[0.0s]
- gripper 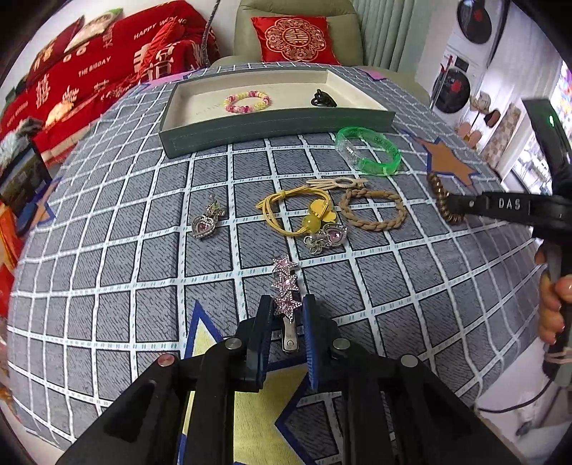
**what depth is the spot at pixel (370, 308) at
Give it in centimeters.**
about 13cm

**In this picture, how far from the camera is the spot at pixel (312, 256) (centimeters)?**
about 15cm

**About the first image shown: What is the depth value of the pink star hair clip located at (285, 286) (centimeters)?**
about 13cm

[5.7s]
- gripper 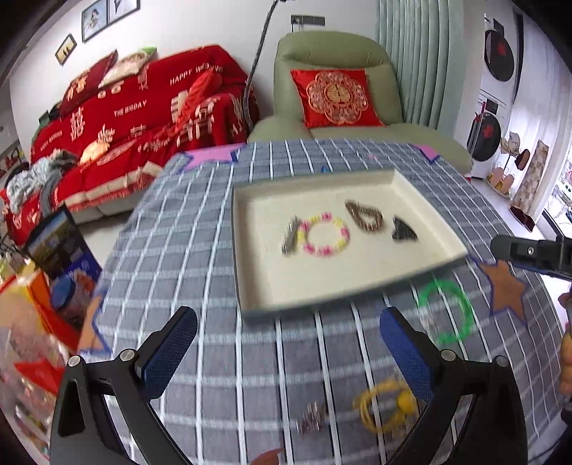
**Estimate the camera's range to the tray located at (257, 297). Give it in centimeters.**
about 22cm

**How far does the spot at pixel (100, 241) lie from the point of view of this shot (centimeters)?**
about 99cm

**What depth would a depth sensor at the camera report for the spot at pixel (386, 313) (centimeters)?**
about 9cm

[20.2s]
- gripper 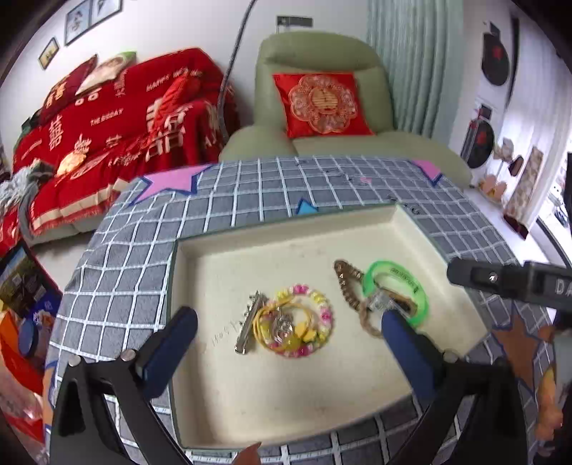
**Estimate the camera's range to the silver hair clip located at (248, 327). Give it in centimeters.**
about 18cm

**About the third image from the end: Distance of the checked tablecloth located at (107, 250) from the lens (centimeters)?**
about 14cm

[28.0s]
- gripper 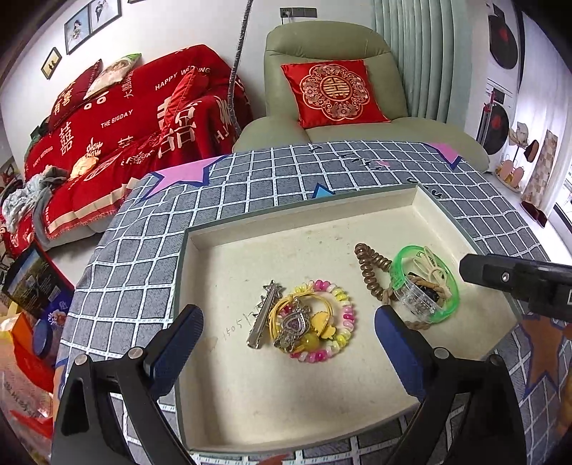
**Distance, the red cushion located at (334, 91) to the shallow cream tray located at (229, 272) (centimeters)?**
about 92cm

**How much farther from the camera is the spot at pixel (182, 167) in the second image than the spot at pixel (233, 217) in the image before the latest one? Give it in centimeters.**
15cm

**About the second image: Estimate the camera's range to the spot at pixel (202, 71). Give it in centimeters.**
about 102cm

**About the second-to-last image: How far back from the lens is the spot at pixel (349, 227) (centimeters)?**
about 28cm

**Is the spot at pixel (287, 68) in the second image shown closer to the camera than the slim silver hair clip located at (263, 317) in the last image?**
no

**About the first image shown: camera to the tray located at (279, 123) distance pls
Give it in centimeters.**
about 21cm

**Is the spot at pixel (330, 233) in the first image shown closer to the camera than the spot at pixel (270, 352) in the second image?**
yes

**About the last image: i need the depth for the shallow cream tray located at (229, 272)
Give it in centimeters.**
about 21cm

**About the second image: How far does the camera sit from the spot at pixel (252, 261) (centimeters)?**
about 26cm

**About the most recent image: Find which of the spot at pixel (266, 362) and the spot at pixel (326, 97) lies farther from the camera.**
the spot at pixel (326, 97)

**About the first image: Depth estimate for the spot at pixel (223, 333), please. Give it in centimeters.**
about 12cm

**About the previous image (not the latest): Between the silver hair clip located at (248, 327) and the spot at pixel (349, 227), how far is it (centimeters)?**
about 18cm

